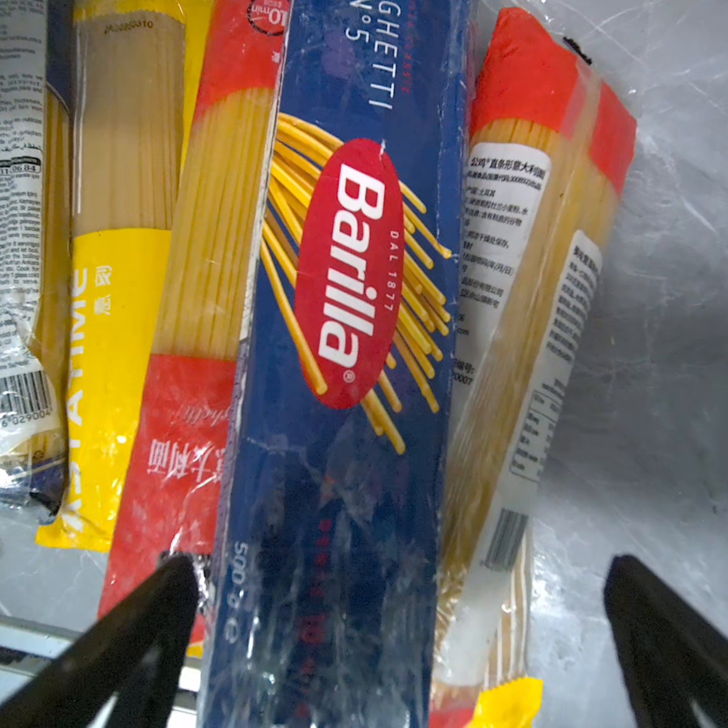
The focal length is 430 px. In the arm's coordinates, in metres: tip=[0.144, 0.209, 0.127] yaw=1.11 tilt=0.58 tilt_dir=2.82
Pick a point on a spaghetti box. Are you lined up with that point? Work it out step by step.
Spaghetti box: pixel (341, 361)
Where the gripper would land: (402, 534)
Offset right in the picture ≈ -0.017 m
Offset up in the picture ≈ 0.046 m
Picture right, in the arm's axes = (cos(yaw), sin(yaw)) = (cos(1.11), sin(1.11)) = (0.445, 0.896)
Picture up, in the arm's axes = (-sin(yaw), cos(yaw)) = (-0.896, 0.445)
Move = offset right × picture right + offset up × picture up = -0.017 × (0.445, 0.896) + 0.046 × (-0.896, 0.445) = (-0.049, 0.005) m
Target = tip + move = (0.144, 0.209) + (-0.049, 0.005) = (0.095, 0.214) m
Distance to move = √((-0.049)² + 0.005²) = 0.049 m
Lined up (within 0.02 m)? 0.049 ≥ 0.02, so no
